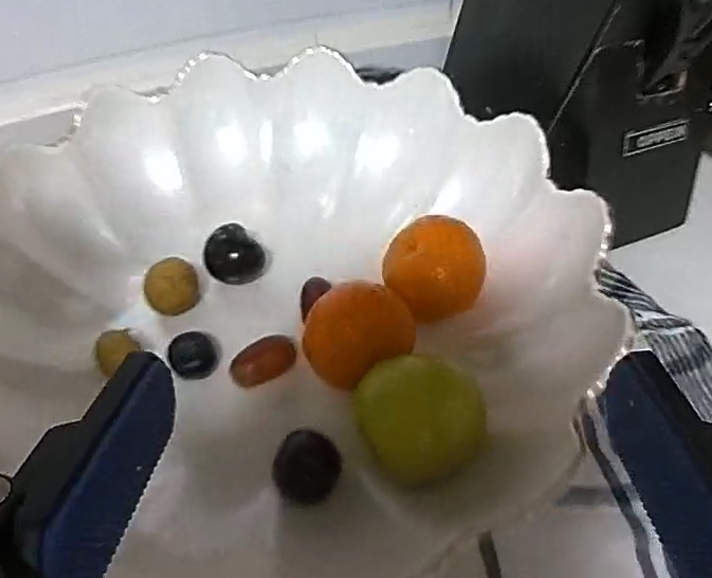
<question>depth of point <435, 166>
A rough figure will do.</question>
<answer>32 centimetres</answer>
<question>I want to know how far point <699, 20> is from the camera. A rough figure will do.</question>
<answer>22 centimetres</answer>
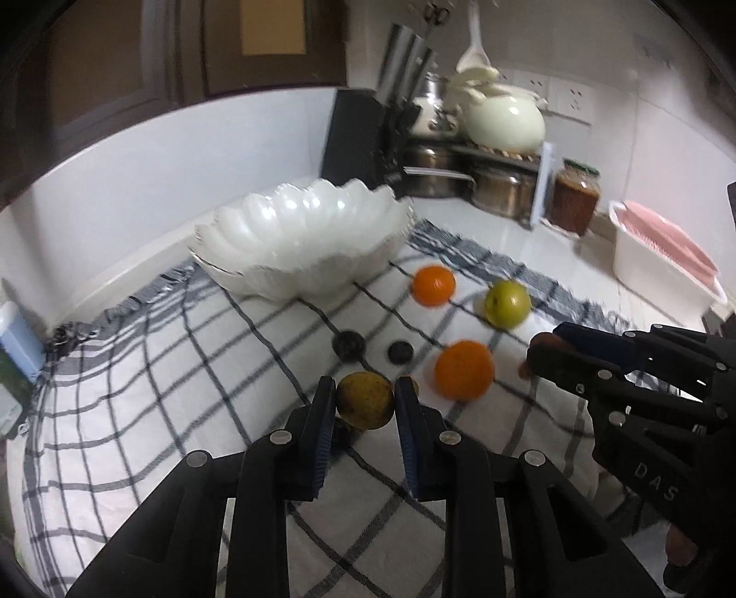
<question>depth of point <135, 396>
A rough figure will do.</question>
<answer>20 centimetres</answer>
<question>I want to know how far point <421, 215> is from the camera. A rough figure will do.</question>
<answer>48 centimetres</answer>
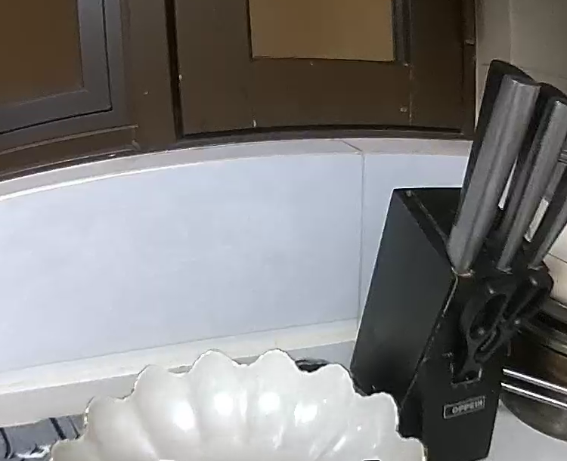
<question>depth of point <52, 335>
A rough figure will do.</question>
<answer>44 centimetres</answer>
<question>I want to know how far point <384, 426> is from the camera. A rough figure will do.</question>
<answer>35 centimetres</answer>
